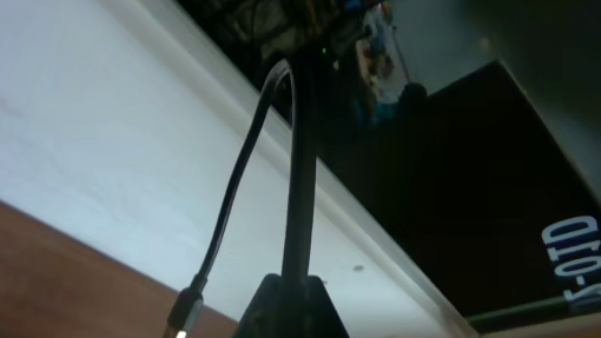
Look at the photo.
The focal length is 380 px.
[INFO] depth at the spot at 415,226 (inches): 27.5
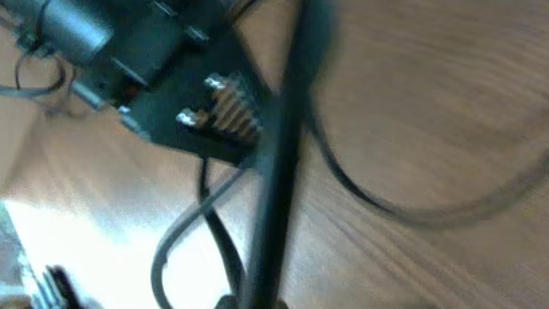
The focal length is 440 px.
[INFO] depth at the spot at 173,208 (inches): 21.2
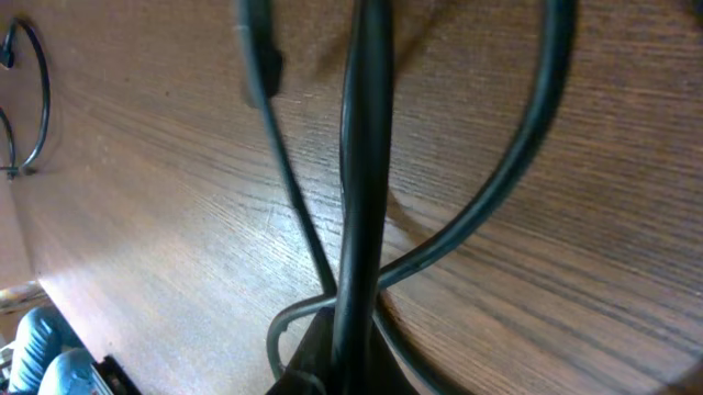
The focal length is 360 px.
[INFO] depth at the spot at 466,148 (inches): 4.5
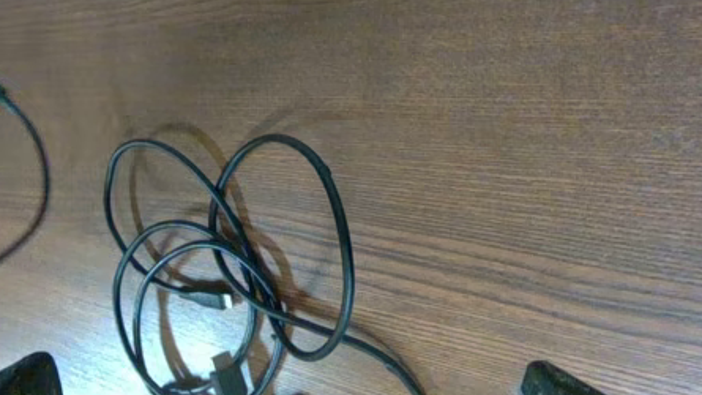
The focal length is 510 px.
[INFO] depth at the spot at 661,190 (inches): 9.7
